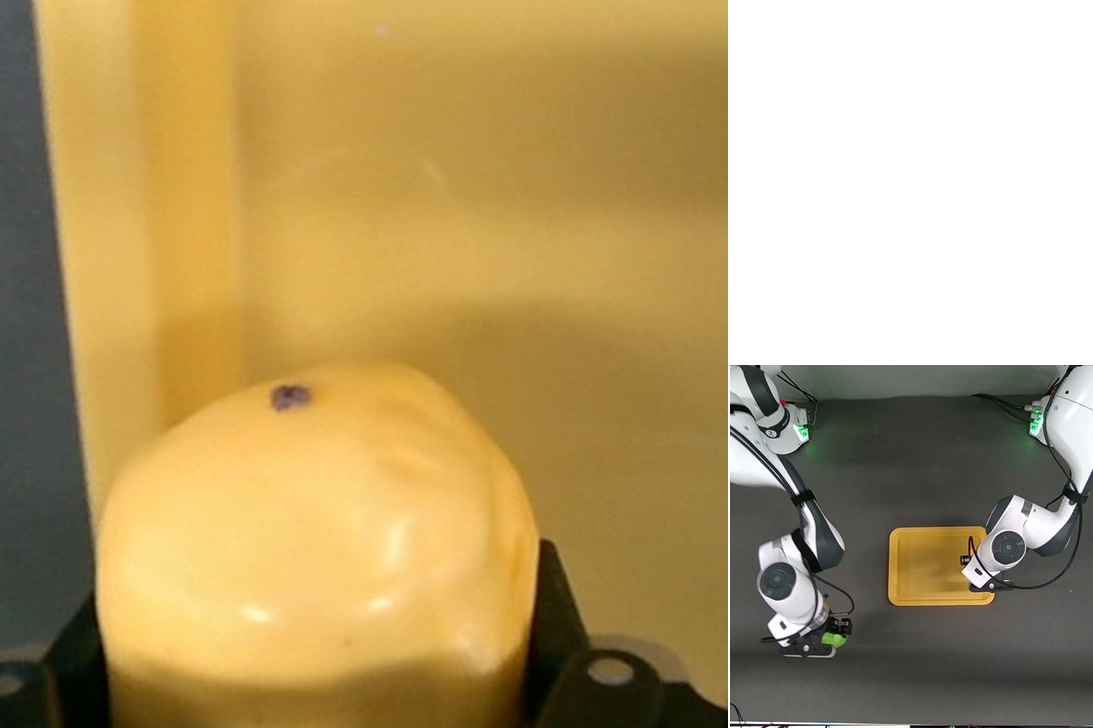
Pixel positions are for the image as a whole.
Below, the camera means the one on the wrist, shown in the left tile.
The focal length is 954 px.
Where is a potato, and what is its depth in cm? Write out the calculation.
Location: (314, 616)
Edge pixels: (99, 607), (533, 607)
Span in the image = 533 − 99 = 434 px
Physical span ≈ 5.6 cm
Depth = focal length × physical span ÷ span in the image = 954 × 5.6 ÷ 434 = 12.3 cm
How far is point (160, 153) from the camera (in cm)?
15.4
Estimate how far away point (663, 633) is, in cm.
21.7
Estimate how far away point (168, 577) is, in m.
0.115
